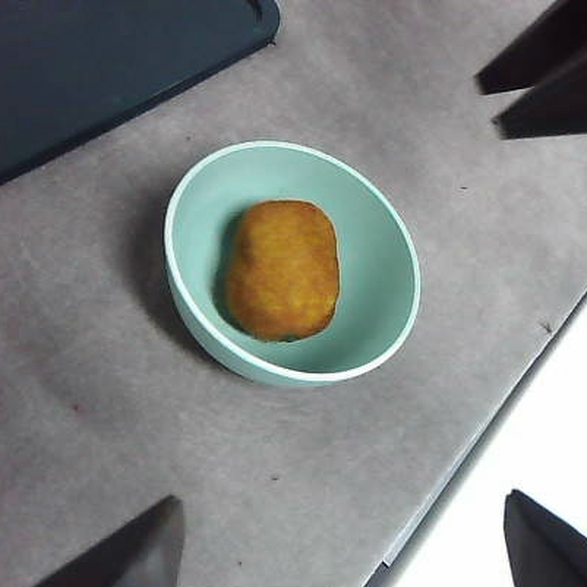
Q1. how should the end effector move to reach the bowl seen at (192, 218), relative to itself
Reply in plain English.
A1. 2.8 inches to the left, 0.8 inches up and 8.0 inches forward to get there.

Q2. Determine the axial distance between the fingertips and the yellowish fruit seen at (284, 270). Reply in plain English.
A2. The yellowish fruit seen at (284, 270): 7.6 inches.

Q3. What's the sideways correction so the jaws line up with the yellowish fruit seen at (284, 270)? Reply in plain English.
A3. 1.2 inches to the left, roughly.

